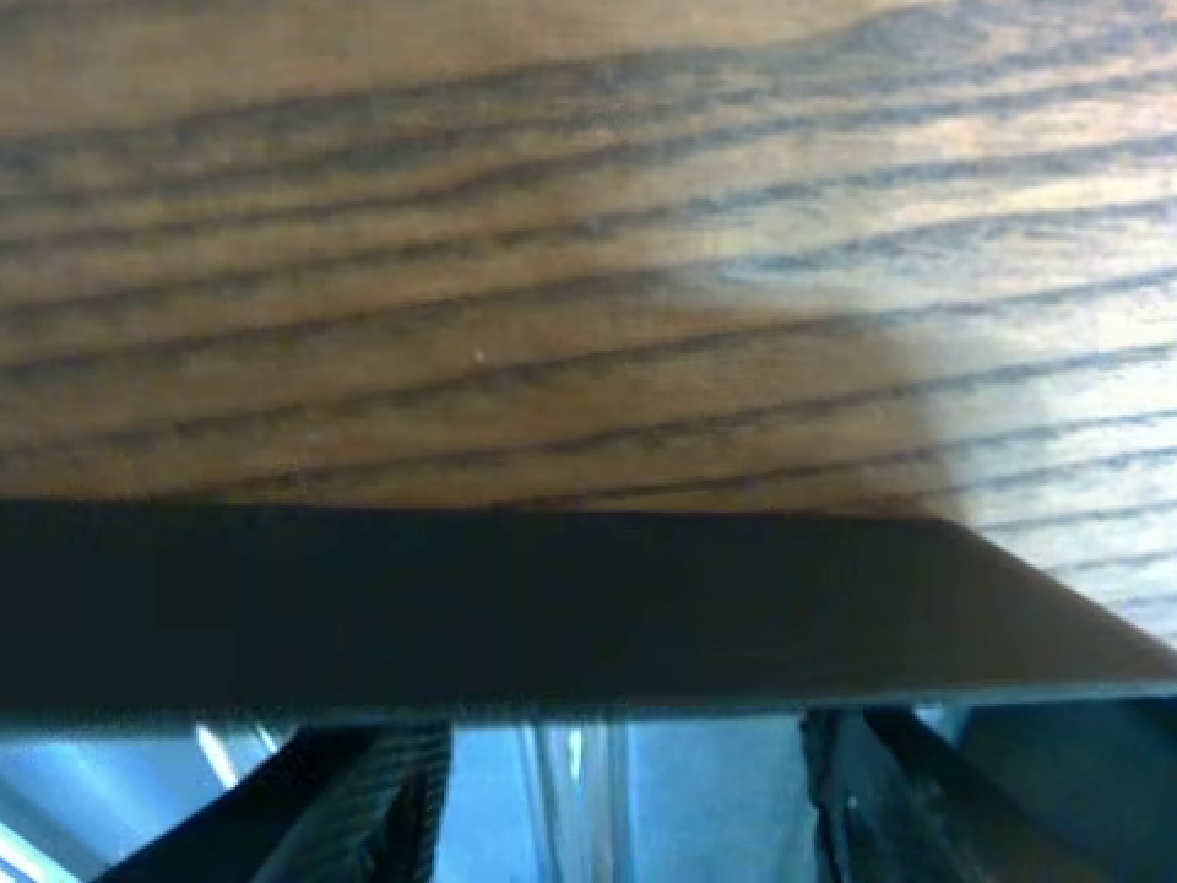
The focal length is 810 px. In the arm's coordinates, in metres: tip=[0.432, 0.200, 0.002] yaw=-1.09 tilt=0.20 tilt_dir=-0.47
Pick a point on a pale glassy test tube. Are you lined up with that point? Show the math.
Pale glassy test tube: at (577, 786)
Going straight down, the gripper lands at: (611, 629)
Offset right in the picture: about -0.005 m
Offset up in the picture: about -0.028 m
Picture right, in the arm's axes = (cos(yaw), sin(yaw)) = (cos(-1.09), sin(-1.09)) = (0.462, -0.887)
Picture up, in the arm's axes = (-sin(yaw), cos(yaw)) = (0.887, 0.462)
Move = offset right * picture right + offset up * picture up = -0.005 * (0.462, -0.887) + (-0.028) * (0.887, 0.462) = (-0.027, -0.009) m
Target = tip + move = (0.432, 0.200) + (-0.027, -0.009) = (0.405, 0.191) m
Length of the move = sqrt((-0.027)^2 + (-0.009)^2) = 0.028 m
Lined up (within 0.02 m)? 0.028 >= 0.02, so no
